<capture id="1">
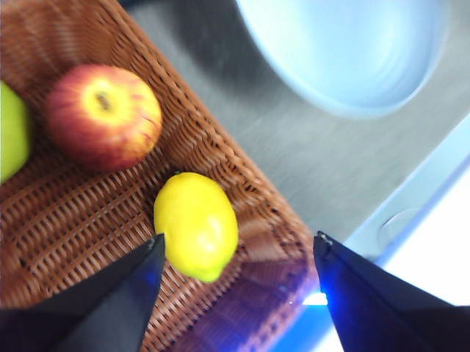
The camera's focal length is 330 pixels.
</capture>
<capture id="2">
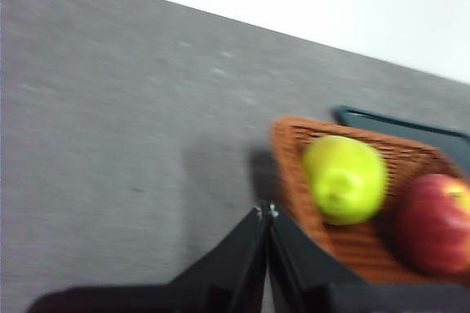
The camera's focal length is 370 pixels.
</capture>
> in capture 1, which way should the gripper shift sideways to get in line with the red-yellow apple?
left
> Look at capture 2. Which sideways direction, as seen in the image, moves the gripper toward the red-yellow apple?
right
